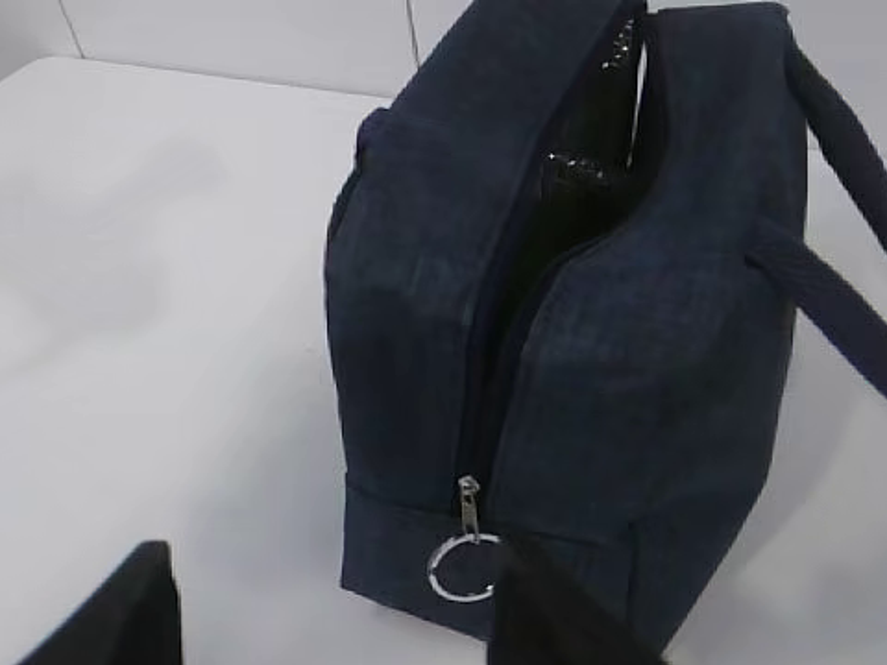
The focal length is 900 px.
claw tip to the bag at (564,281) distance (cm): 15.2
